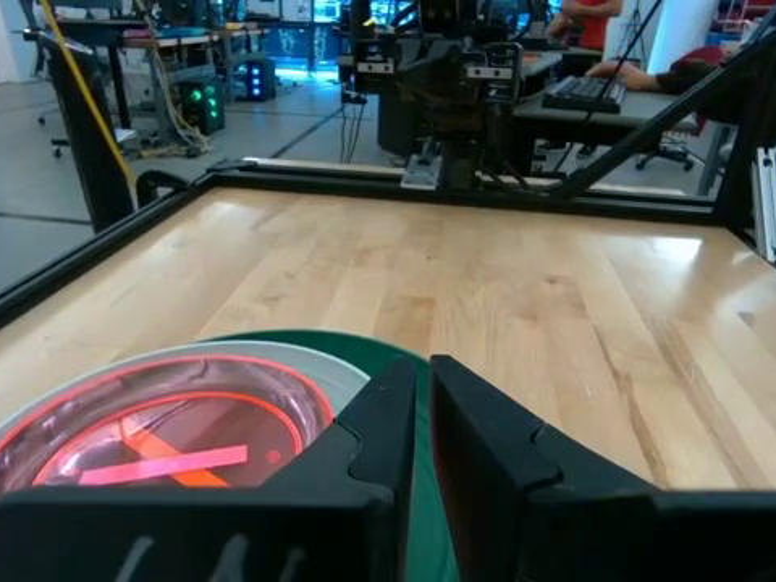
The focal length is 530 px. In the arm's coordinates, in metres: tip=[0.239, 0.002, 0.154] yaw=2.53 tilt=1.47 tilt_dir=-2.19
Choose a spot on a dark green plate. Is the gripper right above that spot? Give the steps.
Dark green plate: at (359, 350)
Spot straight below the gripper: below the picture
Gap right in the picture ≈ -0.016 m
Gap up in the picture ≈ 0.202 m
Picture right, in the arm's axes = (cos(yaw), sin(yaw)) = (cos(2.53), sin(2.53)) = (-0.819, 0.574)
Picture up, in the arm's axes = (-sin(yaw), cos(yaw)) = (-0.574, -0.819)
Move = gap right · picture right + gap up · picture up = -0.016 · (-0.819, 0.574) + 0.202 · (-0.574, -0.819) = (-0.103, -0.175) m
Target = tip + move = (0.239, 0.002) + (-0.103, -0.175) = (0.136, -0.173) m
Distance to move = √((-0.103)² + (-0.175)²) = 0.203 m
Lined up (within 0.02 m)? 0.203 ≥ 0.02, so no
